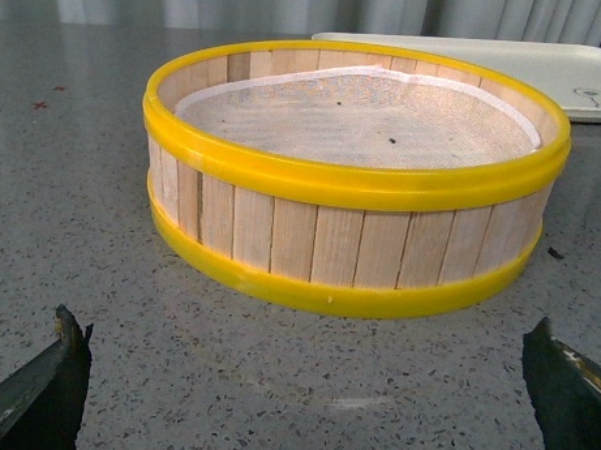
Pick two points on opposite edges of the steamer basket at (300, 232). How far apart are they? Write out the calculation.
Actual span: about 17.9 cm
Opposite edges: (150, 157), (545, 201)
Apparent span = sqrt((545 - 150)^2 + (201 - 157)^2) = 397 px
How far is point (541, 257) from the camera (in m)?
0.271
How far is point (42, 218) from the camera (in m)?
0.279
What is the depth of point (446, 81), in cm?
35.2
